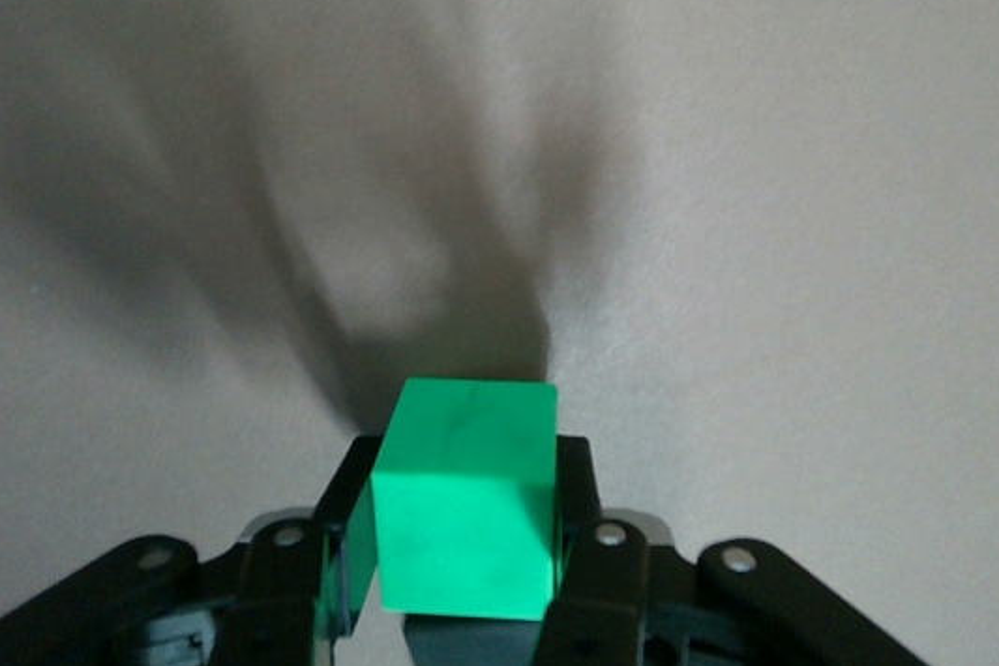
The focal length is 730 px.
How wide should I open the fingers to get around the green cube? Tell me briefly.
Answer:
Something like 0.033 m.
